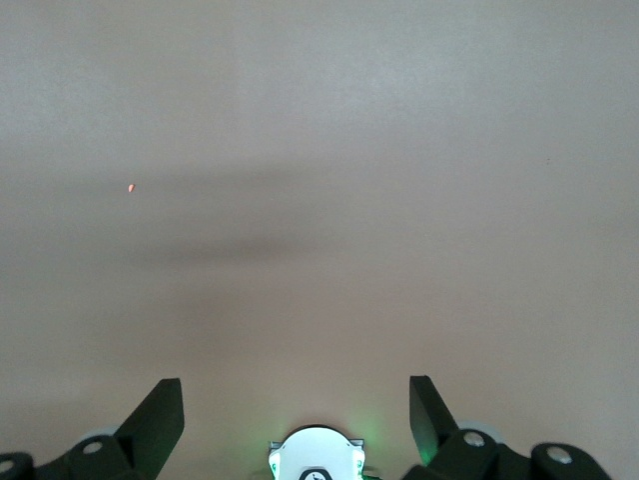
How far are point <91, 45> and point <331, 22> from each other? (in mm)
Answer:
roughly 341 mm
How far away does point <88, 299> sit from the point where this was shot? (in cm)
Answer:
I'd estimate 66.2 cm.
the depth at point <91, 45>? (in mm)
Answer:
About 541 mm from the camera.
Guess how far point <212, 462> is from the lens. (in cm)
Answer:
Around 77.4 cm.
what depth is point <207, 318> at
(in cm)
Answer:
Approximately 67.4 cm.
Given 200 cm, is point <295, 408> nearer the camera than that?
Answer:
Yes.
